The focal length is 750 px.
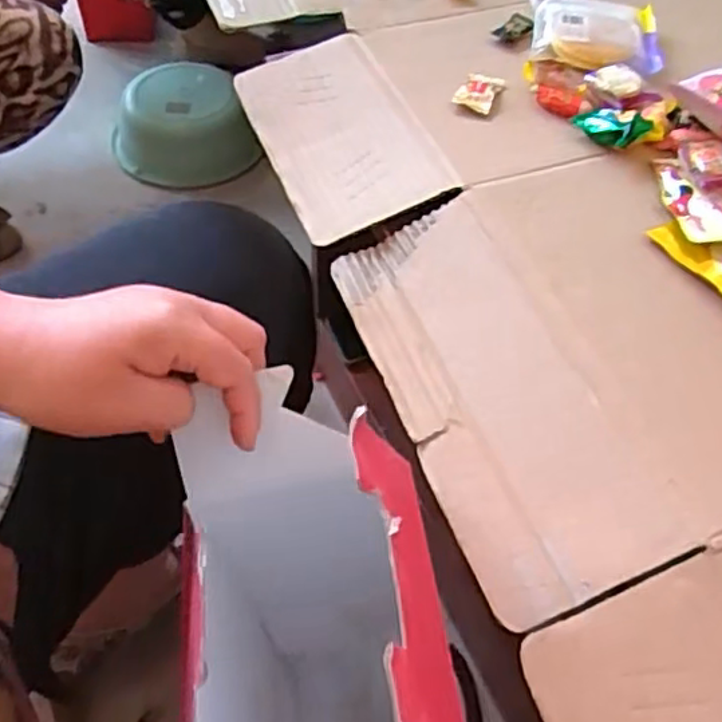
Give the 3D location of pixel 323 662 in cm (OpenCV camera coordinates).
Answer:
(-3.7, 31.2, 82.5)

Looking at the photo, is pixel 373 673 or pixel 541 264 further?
pixel 373 673

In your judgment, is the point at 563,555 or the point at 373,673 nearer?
the point at 563,555

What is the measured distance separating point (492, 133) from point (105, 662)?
0.612 m

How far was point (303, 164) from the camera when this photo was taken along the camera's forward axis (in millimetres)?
593

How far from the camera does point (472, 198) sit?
53.4 centimetres

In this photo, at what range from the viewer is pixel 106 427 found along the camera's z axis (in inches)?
13.90

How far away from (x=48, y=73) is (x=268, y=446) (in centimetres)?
57.7

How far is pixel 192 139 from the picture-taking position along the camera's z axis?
116.9cm

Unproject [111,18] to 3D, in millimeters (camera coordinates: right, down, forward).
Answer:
(-444, -613, 1312)

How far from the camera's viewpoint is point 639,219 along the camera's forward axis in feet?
1.733

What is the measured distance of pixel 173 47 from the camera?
136.6cm

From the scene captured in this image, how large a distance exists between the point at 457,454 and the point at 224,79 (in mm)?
963

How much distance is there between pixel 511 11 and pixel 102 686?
75.0 cm

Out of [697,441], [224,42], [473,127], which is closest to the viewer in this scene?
[697,441]

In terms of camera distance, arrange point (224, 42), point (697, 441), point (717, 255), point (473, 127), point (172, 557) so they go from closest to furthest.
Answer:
point (697, 441), point (717, 255), point (473, 127), point (172, 557), point (224, 42)

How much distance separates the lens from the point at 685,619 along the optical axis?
0.382m

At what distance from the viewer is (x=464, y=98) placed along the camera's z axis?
1.960 ft

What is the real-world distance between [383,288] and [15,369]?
253 mm

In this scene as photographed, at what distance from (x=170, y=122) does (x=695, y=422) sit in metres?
0.977

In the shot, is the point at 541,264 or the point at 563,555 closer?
the point at 563,555

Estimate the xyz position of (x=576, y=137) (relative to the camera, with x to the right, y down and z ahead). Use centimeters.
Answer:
(17.2, -17.9, 57.6)

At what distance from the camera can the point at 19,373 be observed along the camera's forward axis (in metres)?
0.338
